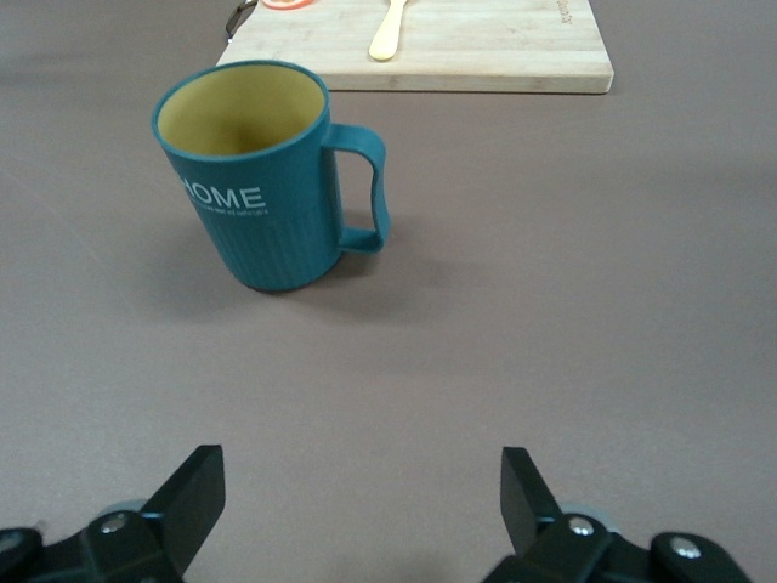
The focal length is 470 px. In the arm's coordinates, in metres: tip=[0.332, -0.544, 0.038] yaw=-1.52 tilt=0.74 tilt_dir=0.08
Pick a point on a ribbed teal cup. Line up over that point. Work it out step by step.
Ribbed teal cup: at (270, 177)
Going straight down, the gripper lands at: (373, 508)
Error right in the image ≈ -0.040 m
Error up in the image ≈ 0.119 m
Image right, in the arm's axes = (cos(yaw), sin(yaw)) = (cos(-1.52), sin(-1.52)) = (0.051, -0.999)
Image up, in the arm's axes = (-sin(yaw), cos(yaw)) = (0.999, 0.051)
Move = error right × image right + error up × image up = -0.040 × (0.051, -0.999) + 0.119 × (0.999, 0.051) = (0.117, 0.046) m
Target = tip + move = (0.332, -0.544) + (0.117, 0.046) = (0.449, -0.498) m
Distance to move = √(0.117² + 0.046²) = 0.126 m
Lined up already (within 0.02 m)? 0.126 ≥ 0.02, so no
